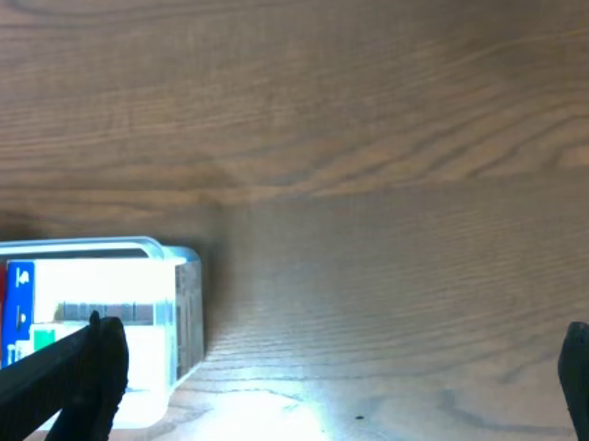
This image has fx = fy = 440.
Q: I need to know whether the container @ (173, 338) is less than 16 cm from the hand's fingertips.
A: Nope.
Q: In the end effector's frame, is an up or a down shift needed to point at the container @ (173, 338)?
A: Down.
